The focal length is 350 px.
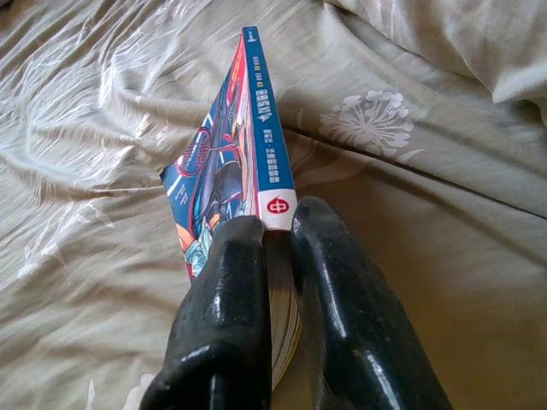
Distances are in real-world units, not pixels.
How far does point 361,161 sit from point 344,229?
14.6cm

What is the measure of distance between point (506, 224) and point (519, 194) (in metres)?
0.02

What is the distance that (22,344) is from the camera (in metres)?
0.30

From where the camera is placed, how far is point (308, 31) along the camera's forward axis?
29.6 centimetres

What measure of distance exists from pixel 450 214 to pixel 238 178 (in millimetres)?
116

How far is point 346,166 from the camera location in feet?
0.72

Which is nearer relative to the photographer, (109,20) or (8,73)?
(109,20)

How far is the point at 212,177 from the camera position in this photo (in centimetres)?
22.8

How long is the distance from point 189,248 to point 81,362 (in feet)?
0.43

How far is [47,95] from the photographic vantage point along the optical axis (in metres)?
0.50

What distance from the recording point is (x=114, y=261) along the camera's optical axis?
28.3 cm

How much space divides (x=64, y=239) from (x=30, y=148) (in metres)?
0.22

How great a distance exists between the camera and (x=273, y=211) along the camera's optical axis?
0.11 meters

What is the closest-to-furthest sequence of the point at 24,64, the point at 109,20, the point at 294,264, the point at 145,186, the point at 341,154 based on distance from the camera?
the point at 294,264 → the point at 341,154 → the point at 145,186 → the point at 109,20 → the point at 24,64

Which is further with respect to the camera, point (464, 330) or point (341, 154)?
point (341, 154)

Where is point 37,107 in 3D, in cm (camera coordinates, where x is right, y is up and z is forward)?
(-34.7, 14.1, 49.9)

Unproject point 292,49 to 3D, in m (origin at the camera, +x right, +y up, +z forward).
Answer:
(0.017, 0.133, 0.296)

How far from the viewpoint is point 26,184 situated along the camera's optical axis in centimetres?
41.7

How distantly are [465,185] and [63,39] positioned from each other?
62.4 centimetres

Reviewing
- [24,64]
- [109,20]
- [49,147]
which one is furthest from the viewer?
[24,64]

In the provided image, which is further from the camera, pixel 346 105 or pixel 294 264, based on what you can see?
pixel 346 105

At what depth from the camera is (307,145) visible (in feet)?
0.79

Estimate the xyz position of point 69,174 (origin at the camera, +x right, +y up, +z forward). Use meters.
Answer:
(-0.221, 0.030, 0.369)
